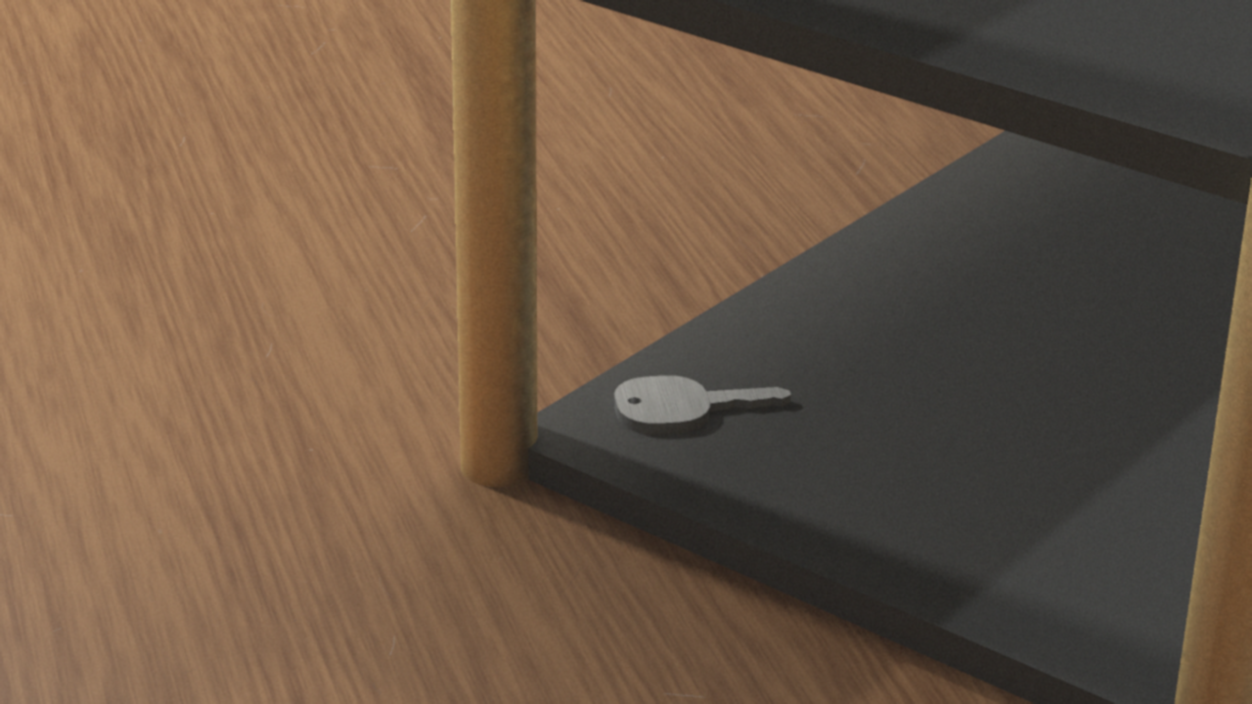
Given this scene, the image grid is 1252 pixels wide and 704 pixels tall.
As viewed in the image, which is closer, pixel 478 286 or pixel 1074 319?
pixel 478 286

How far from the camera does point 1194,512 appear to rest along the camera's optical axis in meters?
0.680

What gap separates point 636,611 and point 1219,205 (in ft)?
0.975

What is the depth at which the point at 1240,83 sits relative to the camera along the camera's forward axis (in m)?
0.563

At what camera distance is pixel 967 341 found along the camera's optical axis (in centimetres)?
76.2

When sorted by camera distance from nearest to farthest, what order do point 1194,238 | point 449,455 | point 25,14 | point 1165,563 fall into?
point 1165,563 → point 449,455 → point 1194,238 → point 25,14

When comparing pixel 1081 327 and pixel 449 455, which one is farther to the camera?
pixel 1081 327

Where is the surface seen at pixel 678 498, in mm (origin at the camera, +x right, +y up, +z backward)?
(14, -39, -683)

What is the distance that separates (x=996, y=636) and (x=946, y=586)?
0.024 metres

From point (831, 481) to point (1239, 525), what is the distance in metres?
0.160

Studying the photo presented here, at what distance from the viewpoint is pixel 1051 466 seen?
0.700 meters

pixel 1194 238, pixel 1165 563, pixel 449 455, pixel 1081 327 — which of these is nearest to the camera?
pixel 1165 563

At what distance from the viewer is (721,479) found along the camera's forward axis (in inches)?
27.24

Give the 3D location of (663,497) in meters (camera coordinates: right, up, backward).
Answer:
(0.010, -0.039, -0.684)

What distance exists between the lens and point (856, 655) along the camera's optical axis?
639mm

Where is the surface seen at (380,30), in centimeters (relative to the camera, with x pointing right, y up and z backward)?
(-9.7, 12.6, -100.0)

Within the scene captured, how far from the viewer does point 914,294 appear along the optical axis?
2.586 feet

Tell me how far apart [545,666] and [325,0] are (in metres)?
0.463

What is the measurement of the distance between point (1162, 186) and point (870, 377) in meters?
0.173

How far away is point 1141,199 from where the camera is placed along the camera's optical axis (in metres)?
0.850

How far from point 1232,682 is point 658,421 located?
19.7 centimetres

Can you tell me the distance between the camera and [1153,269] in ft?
2.643
